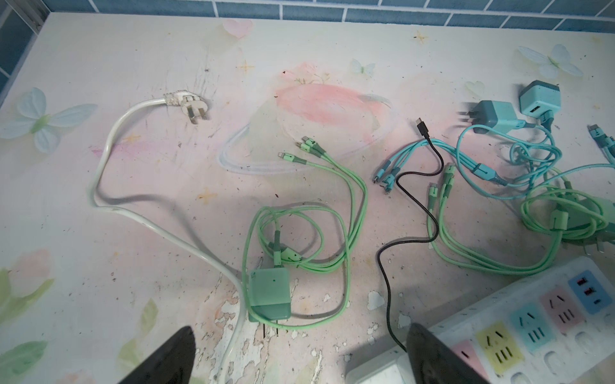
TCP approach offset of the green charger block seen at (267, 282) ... 0.101 m.
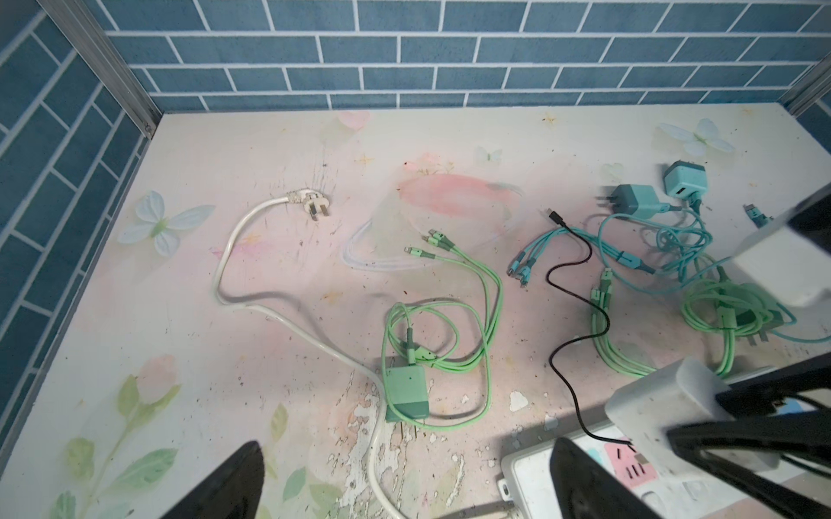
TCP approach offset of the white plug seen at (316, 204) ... 0.334 m.
